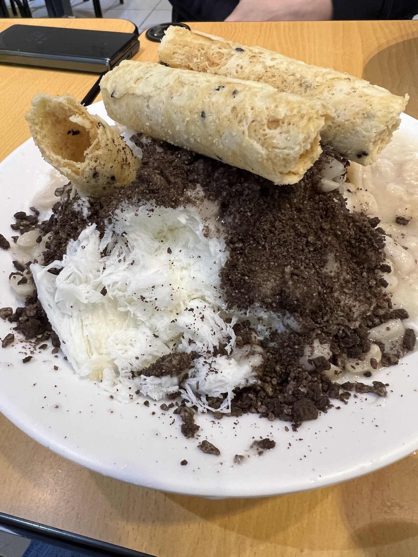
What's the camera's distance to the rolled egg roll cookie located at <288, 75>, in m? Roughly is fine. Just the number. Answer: 0.21
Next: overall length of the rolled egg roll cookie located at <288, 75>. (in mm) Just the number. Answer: 105
